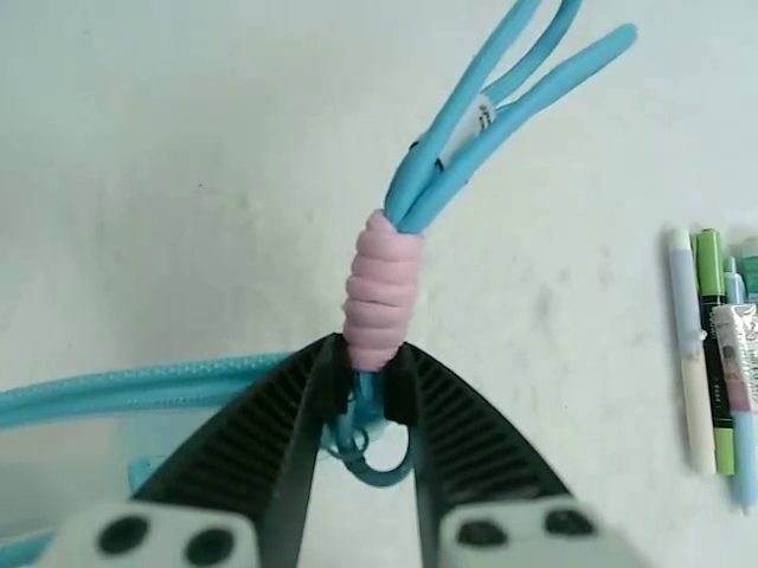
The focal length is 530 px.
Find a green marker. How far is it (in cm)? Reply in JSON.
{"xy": [712, 284], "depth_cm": 31.1}
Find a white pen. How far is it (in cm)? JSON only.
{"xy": [691, 334], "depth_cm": 31.2}
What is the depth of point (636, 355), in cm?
31.3
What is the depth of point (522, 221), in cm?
32.5
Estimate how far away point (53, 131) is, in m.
0.34
